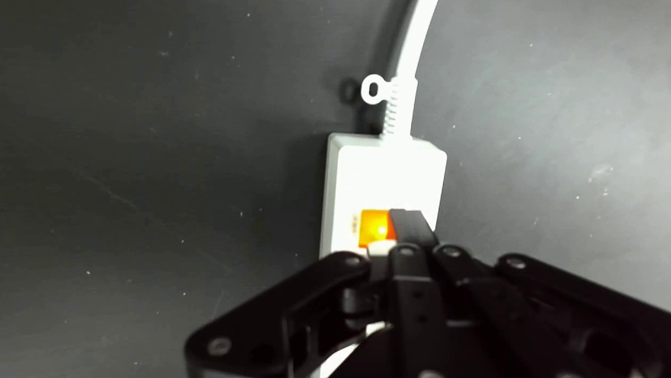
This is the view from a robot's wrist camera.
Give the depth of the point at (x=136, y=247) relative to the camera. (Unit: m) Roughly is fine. 0.21 m
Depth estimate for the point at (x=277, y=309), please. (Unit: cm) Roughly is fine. 10 cm
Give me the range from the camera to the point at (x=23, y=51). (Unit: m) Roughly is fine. 0.17 m
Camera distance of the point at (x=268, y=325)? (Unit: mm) 91 mm
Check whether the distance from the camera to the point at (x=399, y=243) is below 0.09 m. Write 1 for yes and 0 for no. 0
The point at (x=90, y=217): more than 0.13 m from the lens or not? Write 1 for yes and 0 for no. 1
